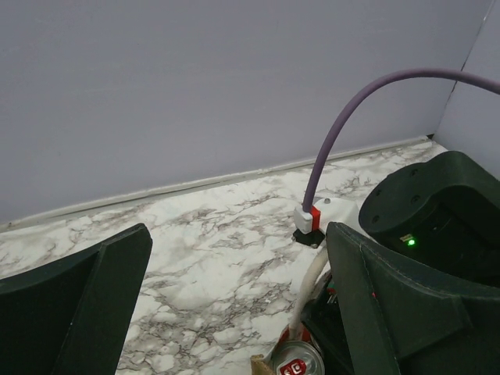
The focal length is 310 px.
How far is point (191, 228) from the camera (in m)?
0.609
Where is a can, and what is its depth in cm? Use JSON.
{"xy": [295, 357], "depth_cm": 30.0}
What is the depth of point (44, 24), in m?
0.456
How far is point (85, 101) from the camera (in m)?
0.541
